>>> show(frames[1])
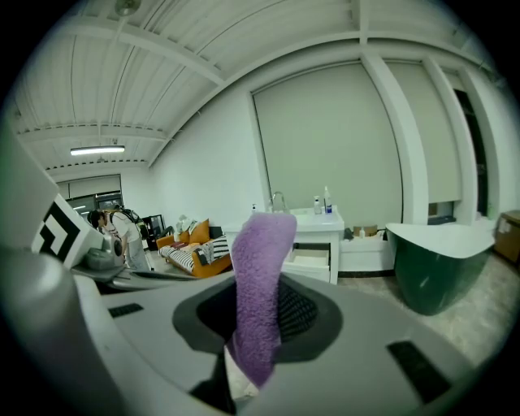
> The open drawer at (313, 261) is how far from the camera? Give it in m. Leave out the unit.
0.79
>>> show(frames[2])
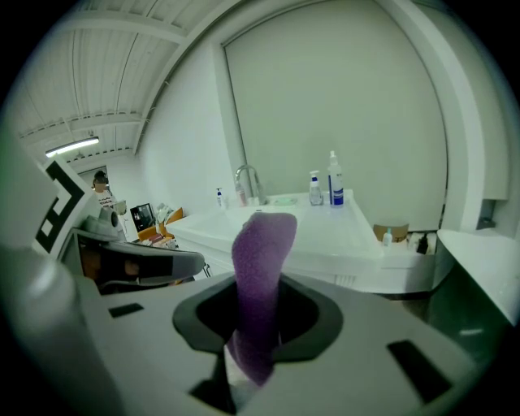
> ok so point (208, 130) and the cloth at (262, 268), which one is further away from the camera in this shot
point (208, 130)
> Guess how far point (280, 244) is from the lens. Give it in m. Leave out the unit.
0.09
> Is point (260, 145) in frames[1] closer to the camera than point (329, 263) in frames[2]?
nope
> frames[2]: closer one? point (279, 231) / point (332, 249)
point (279, 231)
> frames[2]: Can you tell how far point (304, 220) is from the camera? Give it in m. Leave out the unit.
0.42
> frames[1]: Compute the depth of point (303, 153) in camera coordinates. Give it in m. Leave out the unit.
1.29
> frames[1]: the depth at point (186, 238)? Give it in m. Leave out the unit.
1.96
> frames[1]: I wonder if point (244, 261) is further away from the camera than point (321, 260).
nope
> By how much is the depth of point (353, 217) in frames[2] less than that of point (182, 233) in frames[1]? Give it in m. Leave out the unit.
1.68
